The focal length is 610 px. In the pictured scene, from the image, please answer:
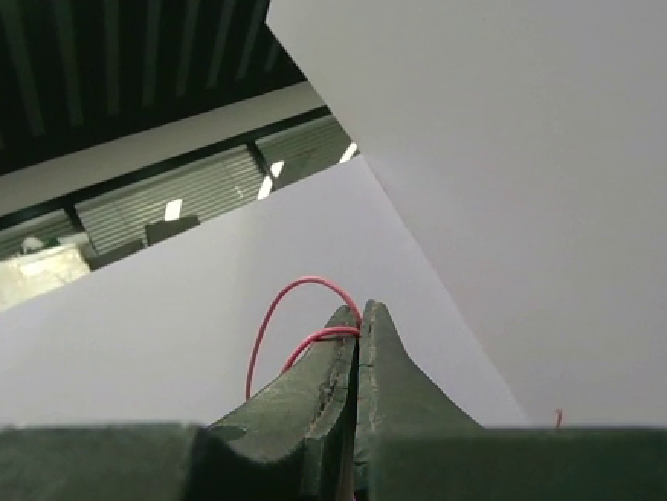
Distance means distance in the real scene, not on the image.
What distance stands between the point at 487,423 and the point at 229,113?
2.39 meters

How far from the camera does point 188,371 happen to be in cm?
72.9

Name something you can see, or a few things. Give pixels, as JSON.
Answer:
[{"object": "thin red cable", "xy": [306, 280]}]

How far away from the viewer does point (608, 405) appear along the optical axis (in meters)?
0.69

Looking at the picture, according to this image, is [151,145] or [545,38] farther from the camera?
[151,145]

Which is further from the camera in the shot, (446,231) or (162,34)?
(162,34)

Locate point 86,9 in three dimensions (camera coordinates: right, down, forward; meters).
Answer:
(-0.777, -0.759, 1.945)

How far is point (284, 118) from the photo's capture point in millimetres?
3014

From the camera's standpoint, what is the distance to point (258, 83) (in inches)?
115.23

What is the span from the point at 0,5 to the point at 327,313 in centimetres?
153.6

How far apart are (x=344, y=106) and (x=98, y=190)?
6.464 feet

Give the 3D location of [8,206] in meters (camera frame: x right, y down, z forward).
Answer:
(-1.242, -0.168, 2.402)

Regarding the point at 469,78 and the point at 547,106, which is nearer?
the point at 547,106

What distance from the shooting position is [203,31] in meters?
2.36

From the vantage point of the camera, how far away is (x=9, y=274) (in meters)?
2.04

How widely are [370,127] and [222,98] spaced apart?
2144mm

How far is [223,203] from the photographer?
2.78 metres

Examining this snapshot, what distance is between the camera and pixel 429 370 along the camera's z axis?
80.3 centimetres
